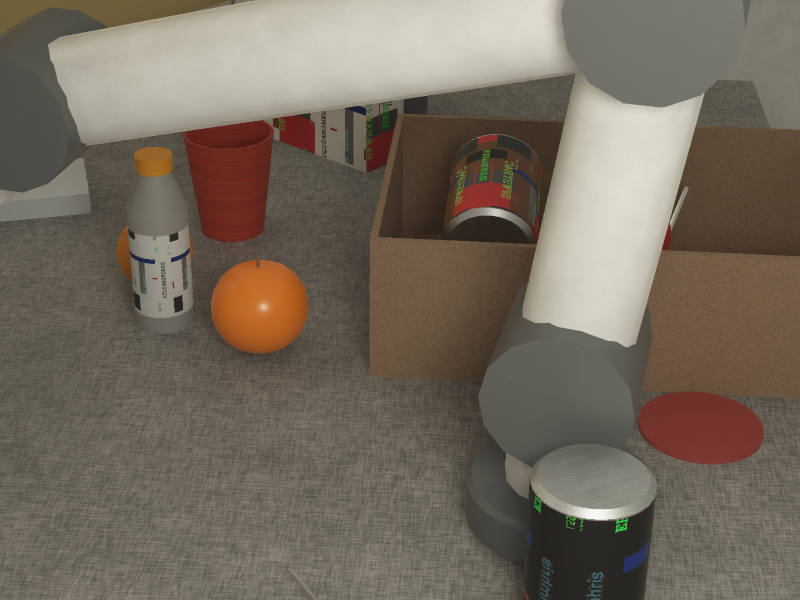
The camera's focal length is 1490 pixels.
How do the cup @ 231,178 and the coaster @ 700,427 compare, which is closer to the camera?
A) the coaster B) the cup
Answer: A
Work out which of the point at 299,314 and the point at 386,86 is closer to the camera.
A) the point at 299,314 B) the point at 386,86
Answer: B
So how far away from us is the can @ 494,192 in this picture?
A) 114.5 cm B) 77.3 cm
Answer: A
What's the range from the camera to the bottle @ 159,245?
A) 241.2 cm B) 119.2 cm
Answer: B
Which has more distance from the camera: the point at 67,130 or the point at 758,246?
A) the point at 758,246 B) the point at 67,130
Answer: A
Along the camera's depth axis, how much farther is the point at 535,219 than the point at 688,586?
A) 88.4 cm B) 9.8 cm C) 20.4 cm D) 42.5 cm
Answer: C
Estimate depth: the point at 774,348.
A) 201.1 cm B) 64.0 cm C) 113.4 cm
Answer: C
Between the point at 67,130 and the cup @ 231,178, what's the distance?
A) 25.1 cm B) 37.7 cm C) 56.6 cm
Answer: B
